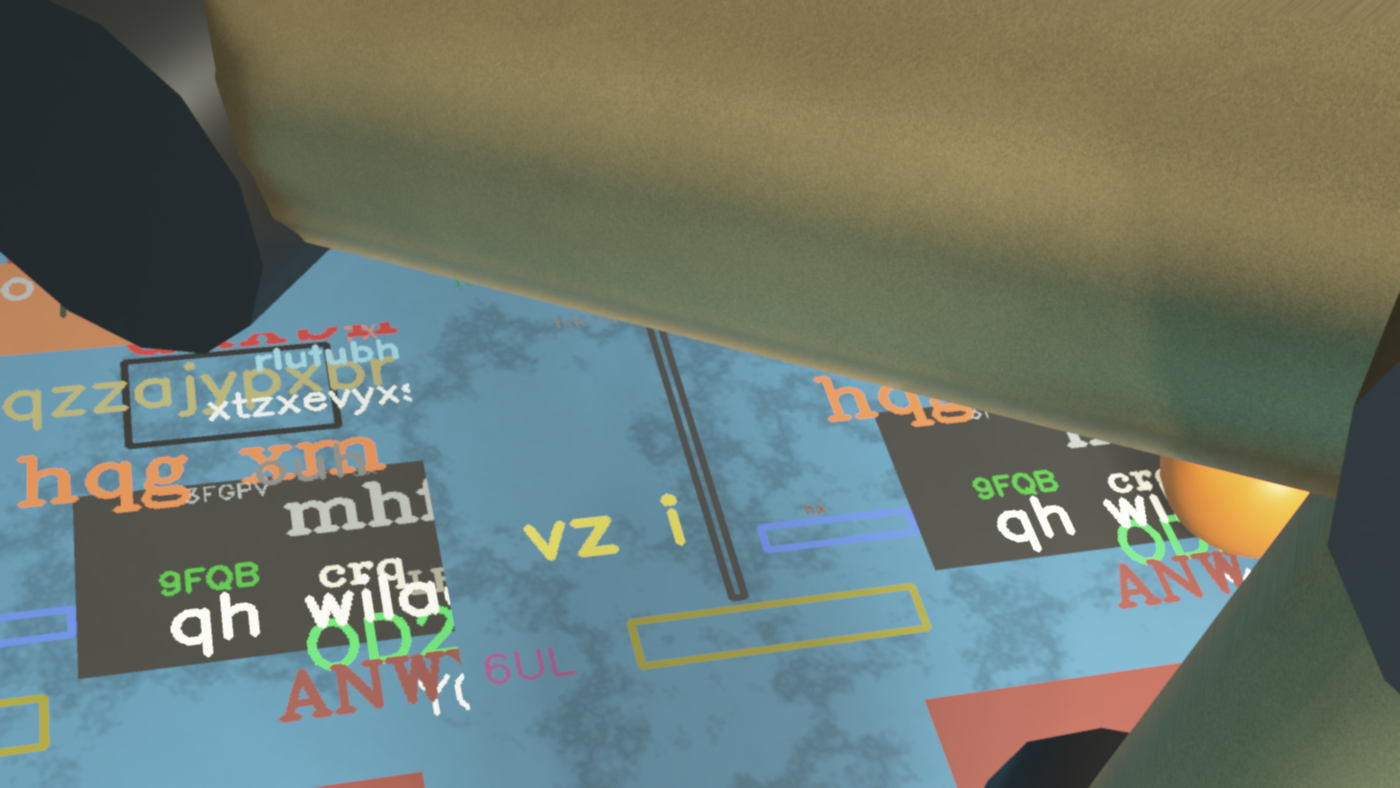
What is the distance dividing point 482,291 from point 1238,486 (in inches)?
11.82

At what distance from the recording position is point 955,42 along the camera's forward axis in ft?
0.957

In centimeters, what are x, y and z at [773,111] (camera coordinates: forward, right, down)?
(30.9, 1.2, -4.5)

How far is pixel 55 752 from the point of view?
61.4 centimetres

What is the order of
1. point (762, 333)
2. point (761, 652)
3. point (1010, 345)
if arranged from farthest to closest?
point (761, 652)
point (762, 333)
point (1010, 345)

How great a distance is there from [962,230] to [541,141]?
0.092 m

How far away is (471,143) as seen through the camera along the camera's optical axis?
14.15 inches

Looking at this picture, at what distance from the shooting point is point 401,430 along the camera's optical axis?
721mm

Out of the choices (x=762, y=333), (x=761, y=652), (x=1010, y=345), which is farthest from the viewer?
(x=761, y=652)

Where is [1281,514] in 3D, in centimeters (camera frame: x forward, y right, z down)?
(68.4, 20.4, 4.2)

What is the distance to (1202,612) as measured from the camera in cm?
70.4

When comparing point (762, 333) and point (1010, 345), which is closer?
point (1010, 345)

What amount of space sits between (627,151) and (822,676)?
367 millimetres

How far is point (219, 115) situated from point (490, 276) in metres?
0.075

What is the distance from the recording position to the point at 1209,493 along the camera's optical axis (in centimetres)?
69.0

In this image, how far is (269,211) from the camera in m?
0.427

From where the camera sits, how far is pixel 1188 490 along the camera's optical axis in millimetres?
697

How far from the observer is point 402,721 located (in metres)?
0.636

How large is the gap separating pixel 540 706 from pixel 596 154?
0.344m

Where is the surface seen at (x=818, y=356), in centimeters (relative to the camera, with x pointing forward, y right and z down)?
(33.1, 2.0, -0.6)

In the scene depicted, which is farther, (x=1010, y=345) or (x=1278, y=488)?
(x=1278, y=488)

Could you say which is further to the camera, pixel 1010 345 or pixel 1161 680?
pixel 1161 680

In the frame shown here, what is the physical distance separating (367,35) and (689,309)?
93 mm
